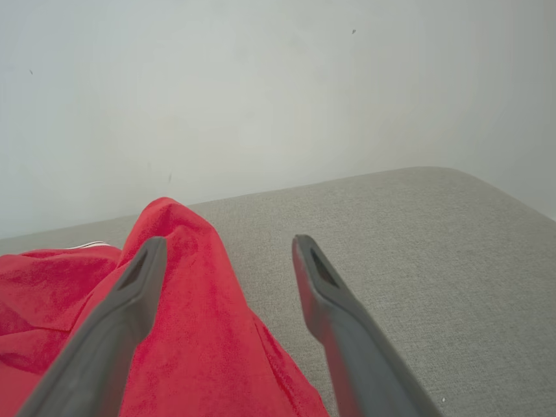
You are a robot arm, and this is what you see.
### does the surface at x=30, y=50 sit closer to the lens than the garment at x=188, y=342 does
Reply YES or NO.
NO.

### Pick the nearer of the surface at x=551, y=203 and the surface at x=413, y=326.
The surface at x=413, y=326.

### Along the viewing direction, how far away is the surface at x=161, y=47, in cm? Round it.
Approximately 56 centimeters.

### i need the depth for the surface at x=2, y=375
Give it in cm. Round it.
Approximately 22 centimeters.

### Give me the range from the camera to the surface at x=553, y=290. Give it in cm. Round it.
Approximately 28 centimeters.

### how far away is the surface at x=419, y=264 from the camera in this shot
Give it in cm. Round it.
Approximately 32 centimeters.

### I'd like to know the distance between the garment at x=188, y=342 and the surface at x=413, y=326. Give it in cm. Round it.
Approximately 18 centimeters.

